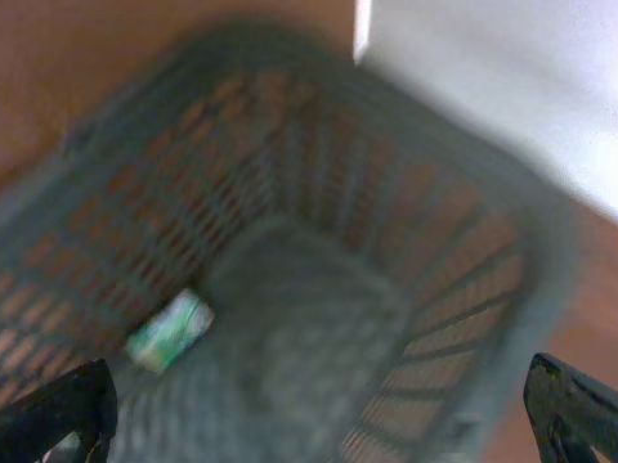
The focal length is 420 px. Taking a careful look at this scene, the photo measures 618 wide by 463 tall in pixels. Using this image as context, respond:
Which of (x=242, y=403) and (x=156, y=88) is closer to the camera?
(x=156, y=88)

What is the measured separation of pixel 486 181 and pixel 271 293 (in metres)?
0.289

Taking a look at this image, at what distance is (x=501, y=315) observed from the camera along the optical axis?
239 mm

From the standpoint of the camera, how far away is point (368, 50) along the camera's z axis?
26.43 inches

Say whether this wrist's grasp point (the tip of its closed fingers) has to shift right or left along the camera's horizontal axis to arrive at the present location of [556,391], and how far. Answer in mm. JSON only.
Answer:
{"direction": "right", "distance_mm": 47}

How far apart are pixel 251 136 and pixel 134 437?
0.326 m

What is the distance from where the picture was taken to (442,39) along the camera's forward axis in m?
0.551

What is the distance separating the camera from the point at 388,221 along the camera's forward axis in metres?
0.386

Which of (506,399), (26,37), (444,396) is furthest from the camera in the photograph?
(26,37)

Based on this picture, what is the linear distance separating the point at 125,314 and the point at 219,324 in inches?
4.07

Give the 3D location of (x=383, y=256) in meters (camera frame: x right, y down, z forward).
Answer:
(0.080, 0.027, 0.448)

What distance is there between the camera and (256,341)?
462 mm

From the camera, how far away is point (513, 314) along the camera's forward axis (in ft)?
0.740

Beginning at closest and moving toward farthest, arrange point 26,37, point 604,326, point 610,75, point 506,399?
1. point 506,399
2. point 26,37
3. point 610,75
4. point 604,326

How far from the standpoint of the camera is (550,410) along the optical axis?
0.273 feet

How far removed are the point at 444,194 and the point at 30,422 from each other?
10.98 inches

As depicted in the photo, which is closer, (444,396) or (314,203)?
(444,396)

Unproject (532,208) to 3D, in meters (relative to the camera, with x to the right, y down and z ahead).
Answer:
(0.135, -0.014, 0.246)

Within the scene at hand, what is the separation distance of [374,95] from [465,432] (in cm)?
21.5

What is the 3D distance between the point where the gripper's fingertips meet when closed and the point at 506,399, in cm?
15.0

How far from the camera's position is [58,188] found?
27.1 cm

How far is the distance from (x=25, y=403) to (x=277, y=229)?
0.450 m

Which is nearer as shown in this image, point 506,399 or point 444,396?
point 506,399

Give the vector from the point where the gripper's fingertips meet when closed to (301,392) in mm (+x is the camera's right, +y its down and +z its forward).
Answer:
(-9, 136, 344)

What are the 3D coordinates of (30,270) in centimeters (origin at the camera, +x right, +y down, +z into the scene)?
(-19.0, 2.7, 28.9)

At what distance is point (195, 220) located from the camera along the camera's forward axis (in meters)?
0.411

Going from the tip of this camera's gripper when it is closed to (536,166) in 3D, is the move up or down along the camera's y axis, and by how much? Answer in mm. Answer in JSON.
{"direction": "up", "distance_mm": 74}
